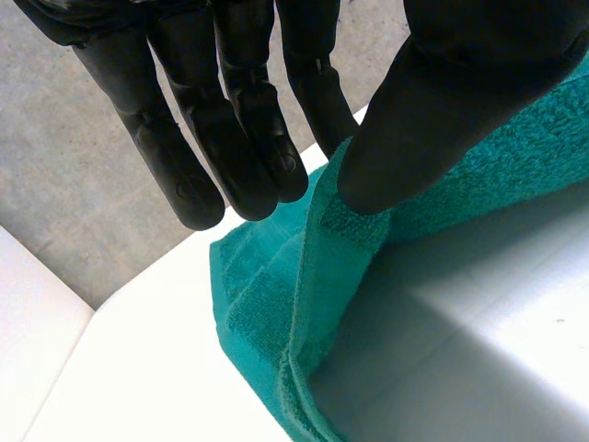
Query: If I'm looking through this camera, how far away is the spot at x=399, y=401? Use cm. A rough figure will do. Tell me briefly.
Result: The spot at x=399, y=401 lies at roughly 16 centimeters from the camera.
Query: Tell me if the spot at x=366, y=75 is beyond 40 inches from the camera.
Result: no
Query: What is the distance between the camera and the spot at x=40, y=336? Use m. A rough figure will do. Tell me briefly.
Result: Measured from the camera, the spot at x=40, y=336 is 0.50 meters away.
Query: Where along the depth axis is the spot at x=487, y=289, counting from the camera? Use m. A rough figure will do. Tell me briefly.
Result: Looking through the camera, the spot at x=487, y=289 is about 0.18 meters away.
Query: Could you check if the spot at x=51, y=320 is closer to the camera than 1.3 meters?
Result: yes
